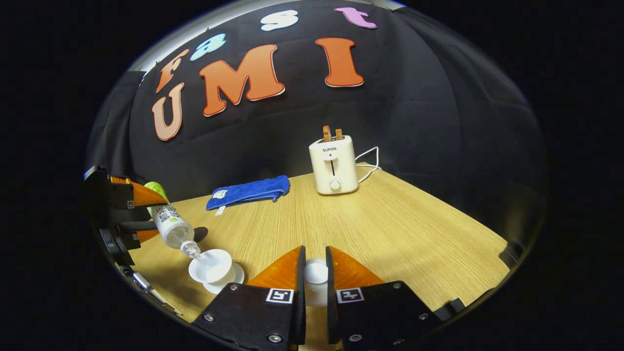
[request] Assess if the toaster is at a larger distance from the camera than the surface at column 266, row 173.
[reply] no
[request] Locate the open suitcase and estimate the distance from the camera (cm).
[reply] can't see any open suitcase
